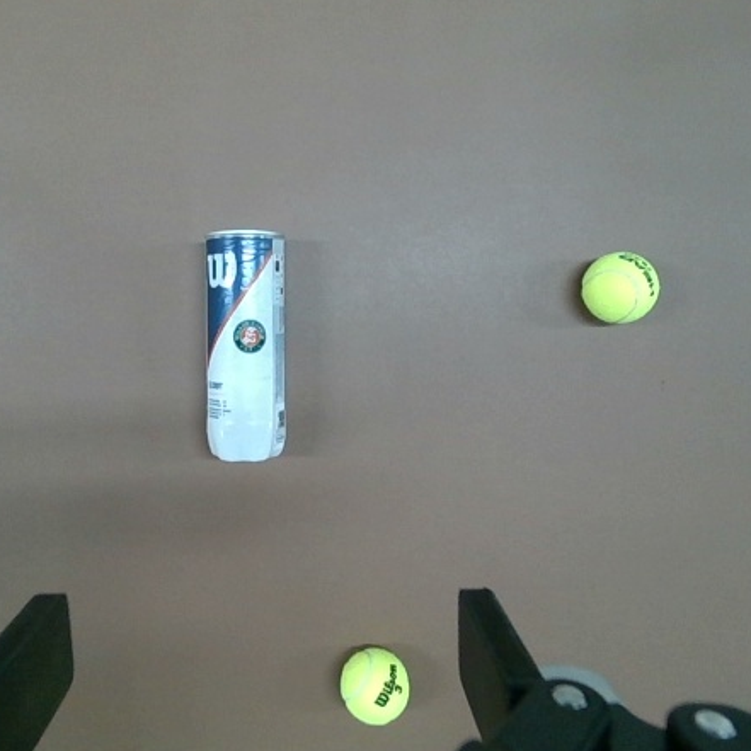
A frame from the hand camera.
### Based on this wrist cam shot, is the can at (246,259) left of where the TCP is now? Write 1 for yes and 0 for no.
1

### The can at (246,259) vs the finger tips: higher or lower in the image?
In the image, the can at (246,259) appears higher than the finger tips.

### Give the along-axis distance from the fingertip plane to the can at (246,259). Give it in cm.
Close to 42.7 centimetres.

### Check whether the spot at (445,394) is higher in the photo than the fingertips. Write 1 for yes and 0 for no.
1.

